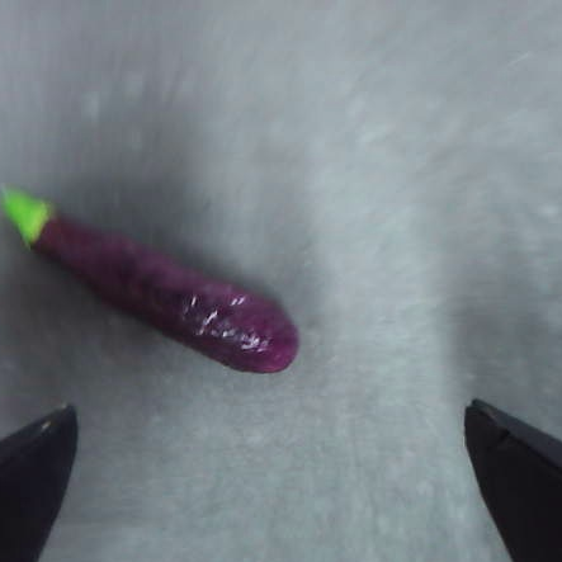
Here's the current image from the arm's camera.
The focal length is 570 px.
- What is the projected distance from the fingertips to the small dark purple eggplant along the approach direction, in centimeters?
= 17.2
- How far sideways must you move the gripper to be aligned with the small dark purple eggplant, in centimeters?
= 5.8 to the left
